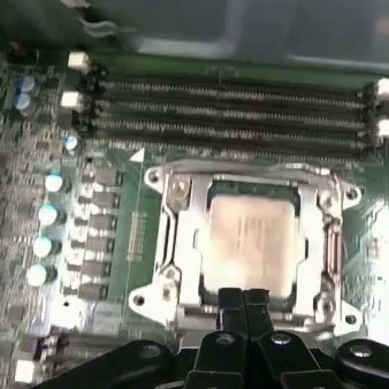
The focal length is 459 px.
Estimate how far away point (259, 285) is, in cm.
19.8
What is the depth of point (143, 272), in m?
0.205
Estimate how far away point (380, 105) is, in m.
0.215
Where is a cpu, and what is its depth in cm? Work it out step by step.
Pixel: (247, 243)
Edge pixels: (202, 237), (304, 248)
Apparent size = √((304 - 202)² + (248 - 237)²) = 103 px
Physical size ≈ 4.6 cm
Depth = focal length · physical size / apparent size = 459 · 4.6 / 103 = 20.5 cm
